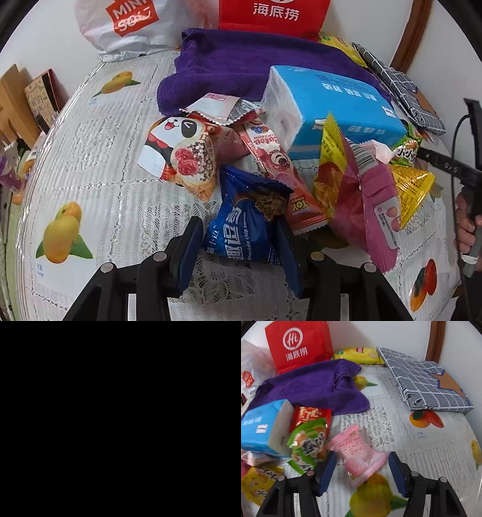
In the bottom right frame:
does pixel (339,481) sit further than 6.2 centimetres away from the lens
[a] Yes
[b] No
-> [a] Yes
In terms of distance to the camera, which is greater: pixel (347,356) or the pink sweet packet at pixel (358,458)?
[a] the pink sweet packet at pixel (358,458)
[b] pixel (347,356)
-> [b] pixel (347,356)
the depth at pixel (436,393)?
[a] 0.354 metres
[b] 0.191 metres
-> [b] 0.191 metres
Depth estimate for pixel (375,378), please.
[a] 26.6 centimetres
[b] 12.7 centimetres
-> [a] 26.6 centimetres
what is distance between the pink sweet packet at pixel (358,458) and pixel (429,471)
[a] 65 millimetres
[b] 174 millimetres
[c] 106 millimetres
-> [c] 106 millimetres
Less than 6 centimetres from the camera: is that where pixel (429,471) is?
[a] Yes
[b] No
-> [b] No
